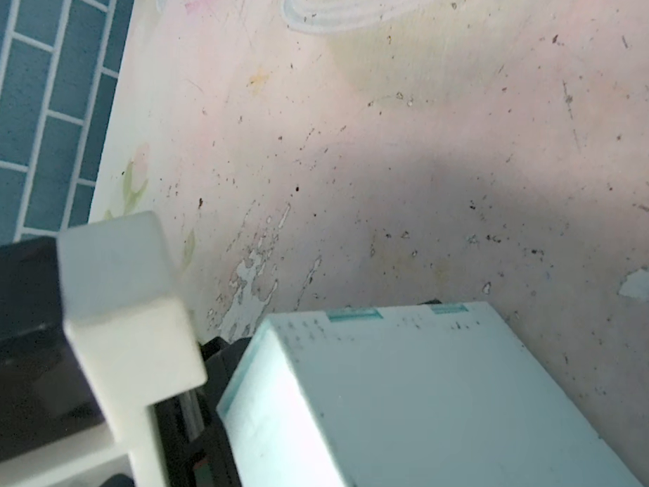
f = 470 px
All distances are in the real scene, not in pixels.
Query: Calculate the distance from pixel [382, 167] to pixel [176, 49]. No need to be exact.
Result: 31 cm
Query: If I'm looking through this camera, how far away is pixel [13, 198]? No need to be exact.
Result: 60 cm
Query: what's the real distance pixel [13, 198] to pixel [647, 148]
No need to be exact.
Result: 64 cm
